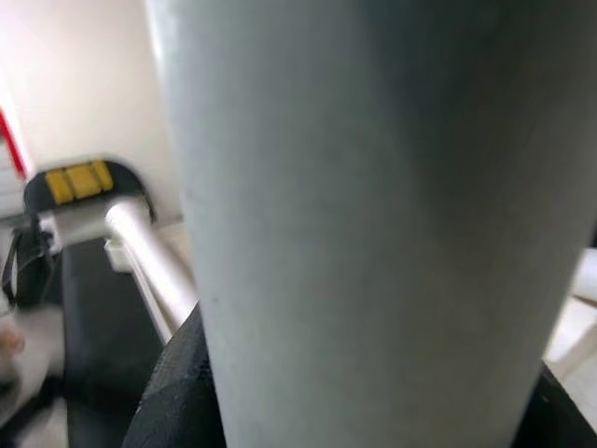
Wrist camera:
In this picture, how far from the camera is point (358, 249)?
Options: 0.2 in | 0.9 in | 0.5 in | 1.8 in
Answer:
1.8 in
Point (526, 77) — depth?
Options: 0.8 in | 1.5 in
Answer:
1.5 in
What's the depth of point (314, 286) in this frame?
Options: 1.9 in | 3.8 in
Answer:
1.9 in
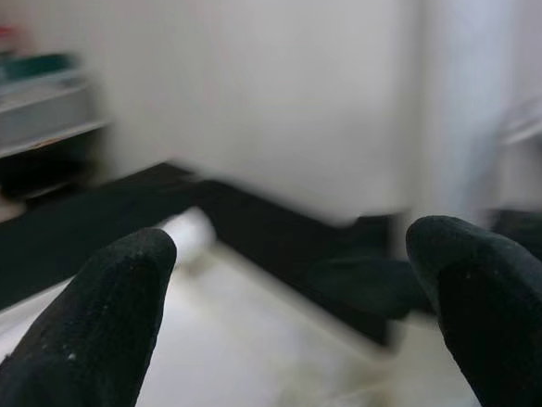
In this picture, how far from the camera is point (344, 60)?
Options: 18.3 in | 27.4 in
Answer:
18.3 in
Point (381, 52) — depth?
Options: 9.0 in | 16.8 in
Answer:
16.8 in
What's the depth of point (509, 292) in this frame?
Options: 4.0 in | 2.6 in
Answer:
2.6 in
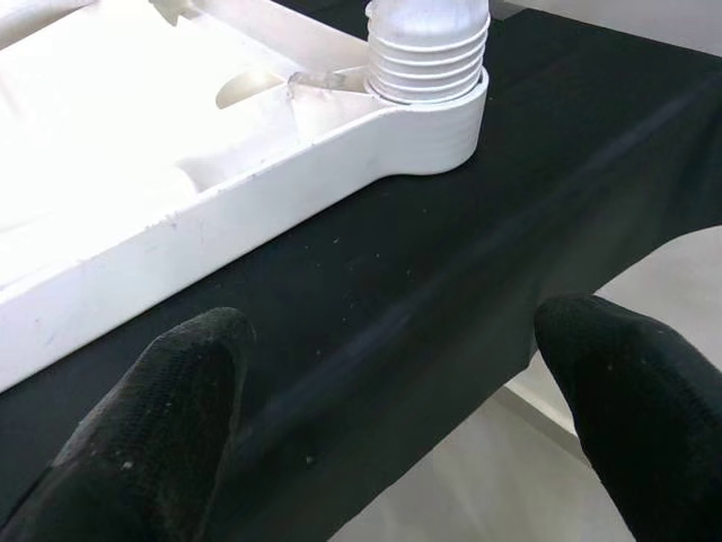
In this picture, how far from the camera is point (130, 498)?
Options: 2.2 in | 3.1 in
Answer:
2.2 in
Point (534, 96) — depth?
Options: 23.3 in | 15.9 in | 10.9 in
Answer:
10.9 in
What's the depth of point (94, 360) in this frame?
Options: 6.9 in | 3.7 in
Answer:
6.9 in
